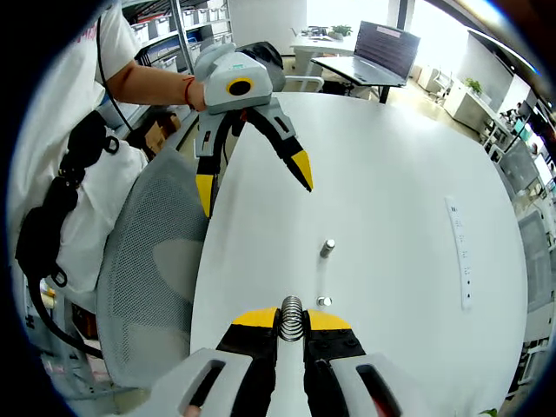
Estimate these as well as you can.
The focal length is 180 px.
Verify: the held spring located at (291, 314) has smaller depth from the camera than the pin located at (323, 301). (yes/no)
yes
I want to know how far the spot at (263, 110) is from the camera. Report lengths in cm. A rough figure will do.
about 19 centimeters
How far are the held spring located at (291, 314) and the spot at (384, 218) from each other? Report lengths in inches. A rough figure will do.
about 12 inches
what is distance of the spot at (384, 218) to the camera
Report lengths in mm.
about 337 millimeters
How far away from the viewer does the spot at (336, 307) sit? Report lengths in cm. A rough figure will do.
about 27 centimeters
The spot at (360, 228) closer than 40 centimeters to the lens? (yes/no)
yes
